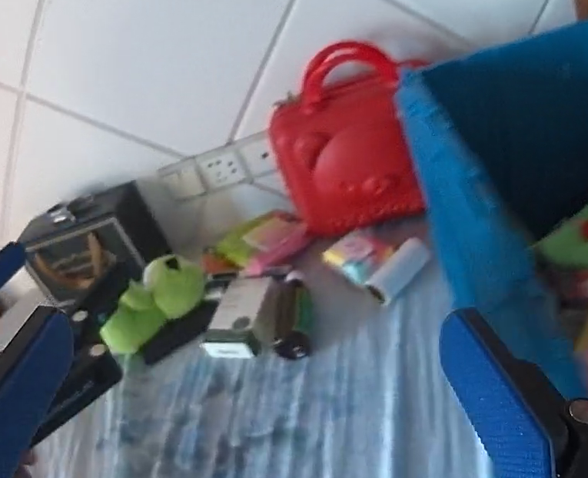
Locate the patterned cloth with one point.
(267, 466)
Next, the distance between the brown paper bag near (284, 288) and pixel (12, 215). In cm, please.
not in view
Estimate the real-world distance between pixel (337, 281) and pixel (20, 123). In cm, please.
66.7
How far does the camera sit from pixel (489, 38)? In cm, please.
73.3
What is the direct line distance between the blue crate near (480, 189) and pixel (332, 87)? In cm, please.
46.2
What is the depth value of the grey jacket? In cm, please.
not found
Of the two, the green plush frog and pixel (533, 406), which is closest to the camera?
pixel (533, 406)
